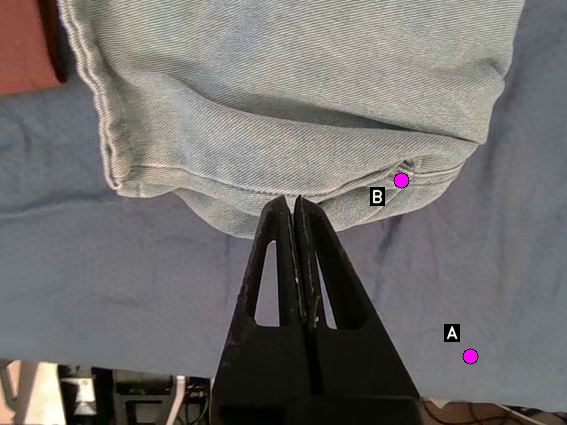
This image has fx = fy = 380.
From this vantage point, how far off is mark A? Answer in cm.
Approx. 37.3 cm.

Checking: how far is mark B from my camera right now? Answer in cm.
Approx. 22.8 cm.

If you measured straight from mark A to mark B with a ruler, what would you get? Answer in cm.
Approx. 24.0 cm.

